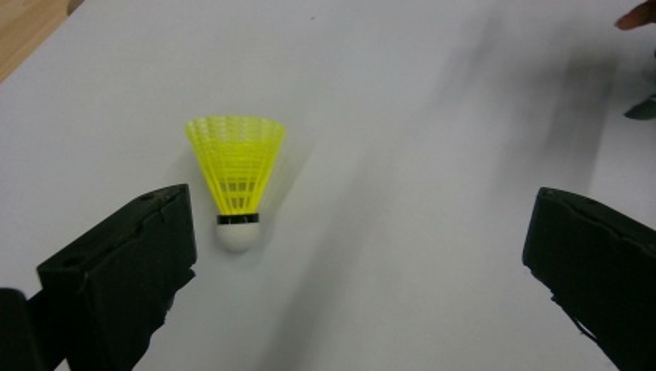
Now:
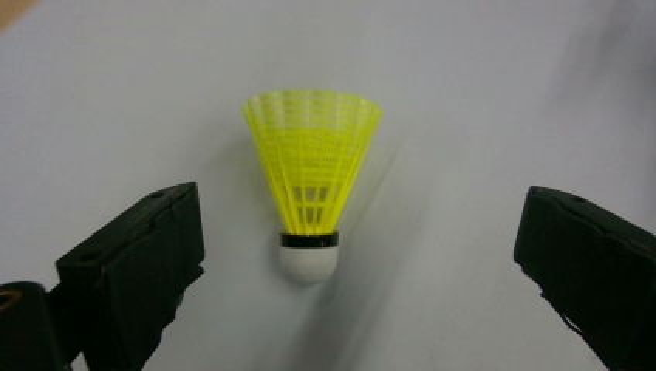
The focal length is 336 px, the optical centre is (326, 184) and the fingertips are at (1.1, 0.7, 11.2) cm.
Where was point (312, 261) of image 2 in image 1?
[238, 233]
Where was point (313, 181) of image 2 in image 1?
[233, 177]
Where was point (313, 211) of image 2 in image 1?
[236, 198]
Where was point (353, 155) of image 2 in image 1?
[261, 158]
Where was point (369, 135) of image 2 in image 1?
[274, 143]
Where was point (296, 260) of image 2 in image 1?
[226, 233]
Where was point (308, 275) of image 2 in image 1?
[236, 244]
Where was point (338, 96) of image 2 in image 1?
[244, 118]
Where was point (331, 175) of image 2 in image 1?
[246, 172]
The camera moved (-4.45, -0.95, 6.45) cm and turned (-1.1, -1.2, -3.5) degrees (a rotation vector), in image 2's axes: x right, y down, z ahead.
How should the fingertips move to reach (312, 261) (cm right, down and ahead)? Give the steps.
In image 1: (238, 233)
Lens distortion: small
With the camera's turn undone = (238, 233) rotated by (1.1, 1.2, 3.5) degrees = (243, 221)
Parallax in x = 243 - 312 = -69 px
Pixels from centre = 243 - 326 = -83 px
Depth = (focal length * move right - pixels from centre * move ahead) / parallax = (336 * (-4.45) - (-83) * 6.45) / (-69) = (-1495.2 - (-535.35)) / (-69) = -959.85 / (-69) = 13.9 cm
Right of the camera = (x - centre x) * depth / focal length = (312 - 326) * 13.9 / 336 = -0.6 cm
Down from the camera = (y - centre y) * depth / focal length = (261 - 184) * 13.9 / 336 = 3.2 cm
Offset = (right, down, depth) - fingertips = (-0.6, 3.2, 13.9) - (1.1, 0.7, 11.2) = (-1.7, 2.5, 2.7) cm
Would the fingertips close on that exact spot? no
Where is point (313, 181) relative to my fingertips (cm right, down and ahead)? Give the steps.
In image 1: (233, 177)
Lens distortion: small
With the camera's turn undone = (233, 177) rotated by (1.1, 1.2, 3.5) degrees = (241, 165)
Parallax in x = 241 - 313 = -72 px
Pixels from centre = 241 - 326 = -85 px
Depth = (focal length * move right - pixels from centre * move ahead) / parallax = (336 * (-4.45) - (-85) * 6.45) / (-72) = (-1495.2 - (-548.25)) / (-72) = -946.95 / (-72) = 13.2 cm
Right of the camera = (x - centre x) * depth / focal length = (313 - 326) * 13.2 / 336 = -0.5 cm
Down from the camera = (y - centre y) * depth / focal length = (181 - 184) * 13.2 / 336 = -0.1 cm
Offset = (right, down, depth) - fingertips = (-0.5, -0.1, 13.2) - (1.1, 0.7, 11.2) = (-1.6, -0.8, 2.0) cm
Would the fingertips close on that exact spot? no
